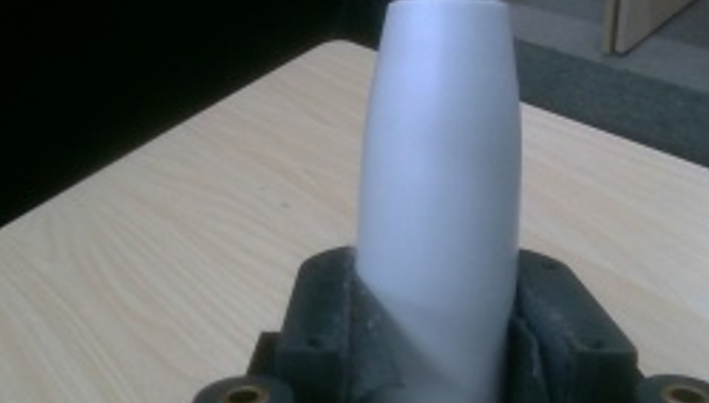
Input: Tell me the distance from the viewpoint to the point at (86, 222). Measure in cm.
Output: 50.9 cm
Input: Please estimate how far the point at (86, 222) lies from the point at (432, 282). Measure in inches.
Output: 19.0 in
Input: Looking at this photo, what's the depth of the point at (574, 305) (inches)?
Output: 3.2 in
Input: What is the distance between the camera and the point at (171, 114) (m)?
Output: 0.692 m
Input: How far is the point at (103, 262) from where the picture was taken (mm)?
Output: 466 mm
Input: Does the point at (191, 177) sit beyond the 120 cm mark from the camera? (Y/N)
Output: N
